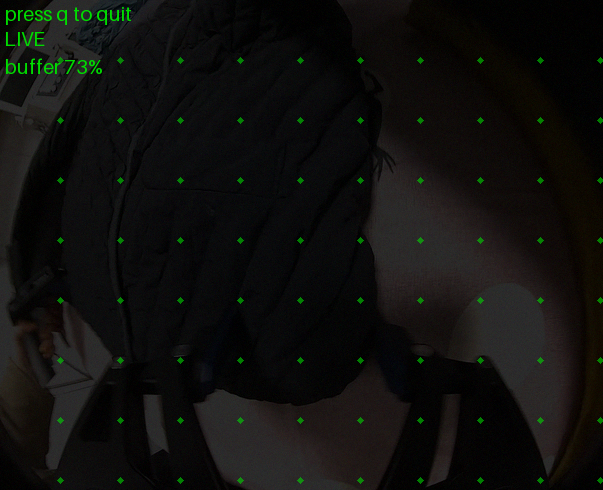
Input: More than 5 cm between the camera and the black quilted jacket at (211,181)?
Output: yes
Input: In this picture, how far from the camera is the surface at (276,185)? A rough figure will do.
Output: approx. 10 cm
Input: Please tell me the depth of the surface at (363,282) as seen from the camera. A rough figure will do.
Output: approx. 10 cm
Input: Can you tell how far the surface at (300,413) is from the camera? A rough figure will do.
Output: approx. 13 cm
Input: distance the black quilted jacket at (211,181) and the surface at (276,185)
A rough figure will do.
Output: approx. 4 cm
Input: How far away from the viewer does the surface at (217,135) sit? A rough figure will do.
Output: approx. 11 cm
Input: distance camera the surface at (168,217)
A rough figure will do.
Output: approx. 12 cm
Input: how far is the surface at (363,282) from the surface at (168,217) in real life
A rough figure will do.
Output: approx. 11 cm
